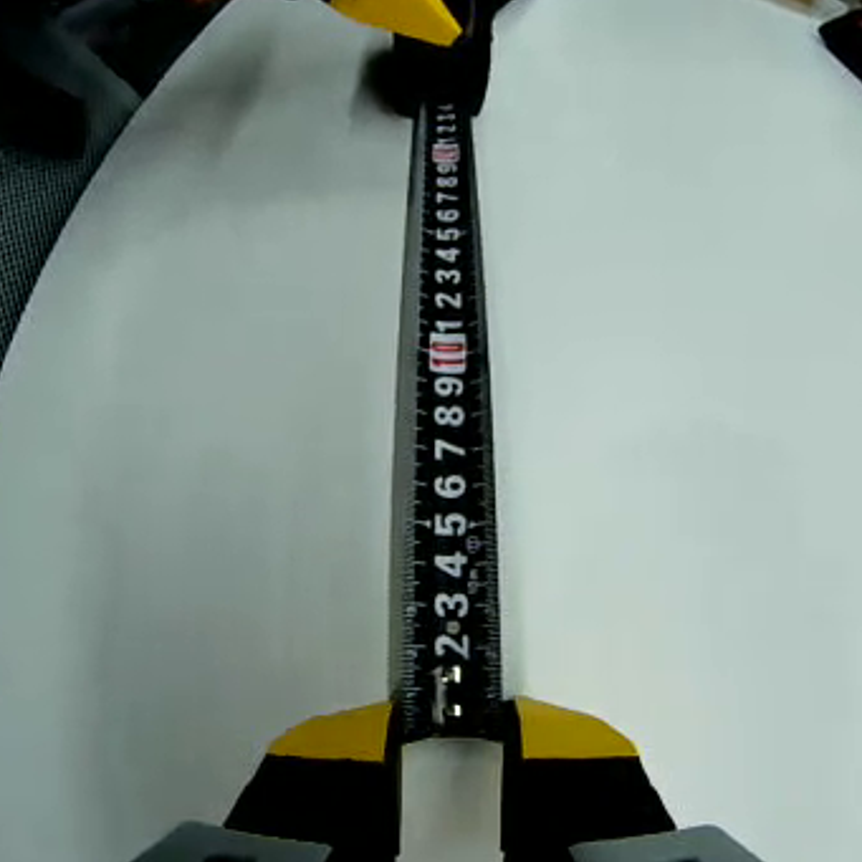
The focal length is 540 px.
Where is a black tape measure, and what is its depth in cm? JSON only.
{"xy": [451, 678], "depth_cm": 11.0}
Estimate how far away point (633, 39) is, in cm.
25.7
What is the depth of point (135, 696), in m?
0.125
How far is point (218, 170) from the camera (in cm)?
21.2
